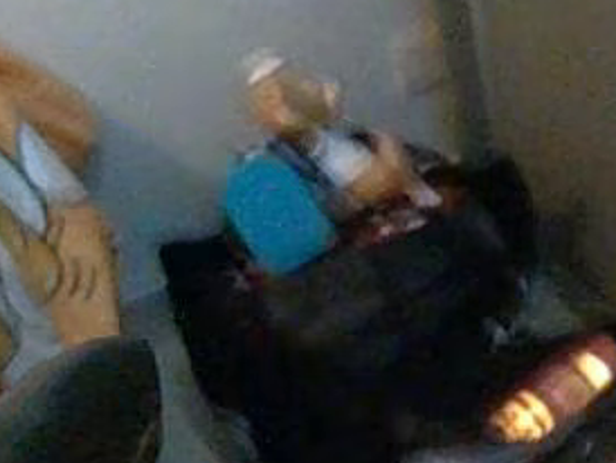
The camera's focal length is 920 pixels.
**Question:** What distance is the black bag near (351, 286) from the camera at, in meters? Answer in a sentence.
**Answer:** The black bag near (351, 286) has a depth from the camera of 0.885 m.

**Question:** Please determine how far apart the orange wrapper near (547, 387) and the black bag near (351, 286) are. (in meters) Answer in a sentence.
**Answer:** The vector from the orange wrapper near (547, 387) to the black bag near (351, 286) has a length of 0.218 m.

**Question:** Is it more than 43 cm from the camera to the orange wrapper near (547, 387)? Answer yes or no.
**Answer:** Yes.

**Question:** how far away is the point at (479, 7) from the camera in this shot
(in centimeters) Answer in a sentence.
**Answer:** Along the camera's viewing axis, the point at (479, 7) is 107.7 cm out.

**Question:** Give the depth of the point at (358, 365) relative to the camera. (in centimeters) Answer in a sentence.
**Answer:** The distance between the lens and the point at (358, 365) is 85.8 cm.

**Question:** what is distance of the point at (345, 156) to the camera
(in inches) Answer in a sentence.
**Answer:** The point at (345, 156) has a depth from the camera of 39.3 in.

